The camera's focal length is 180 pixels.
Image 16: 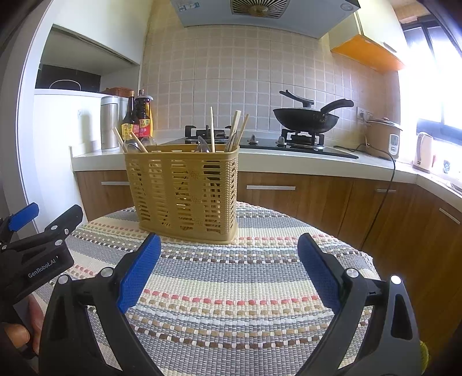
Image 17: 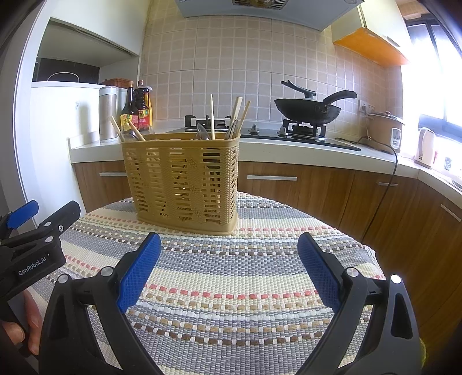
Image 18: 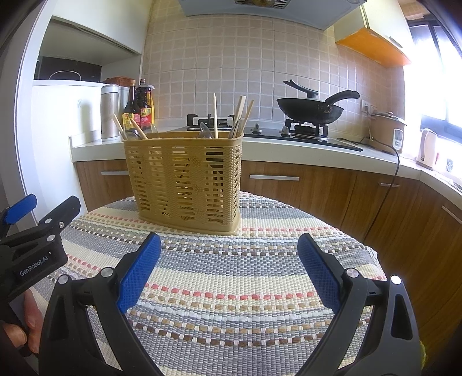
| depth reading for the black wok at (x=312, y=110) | 59.6 centimetres. |
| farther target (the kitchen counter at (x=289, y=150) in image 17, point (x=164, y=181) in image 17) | The kitchen counter at (x=289, y=150) in image 17. |
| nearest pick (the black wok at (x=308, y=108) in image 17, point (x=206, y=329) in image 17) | Point (x=206, y=329) in image 17. |
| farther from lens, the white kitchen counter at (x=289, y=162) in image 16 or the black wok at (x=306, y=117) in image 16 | The black wok. |
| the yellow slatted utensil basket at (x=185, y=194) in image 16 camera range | 25.4 centimetres. |
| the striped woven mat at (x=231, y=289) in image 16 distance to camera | 19.4 centimetres. |
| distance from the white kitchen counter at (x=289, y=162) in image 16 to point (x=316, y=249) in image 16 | 40.4 centimetres. |
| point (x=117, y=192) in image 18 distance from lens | 51.1 centimetres. |
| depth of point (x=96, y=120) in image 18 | 55.7 centimetres. |
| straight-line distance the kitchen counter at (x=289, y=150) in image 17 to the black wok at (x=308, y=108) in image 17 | 29.8 centimetres. |
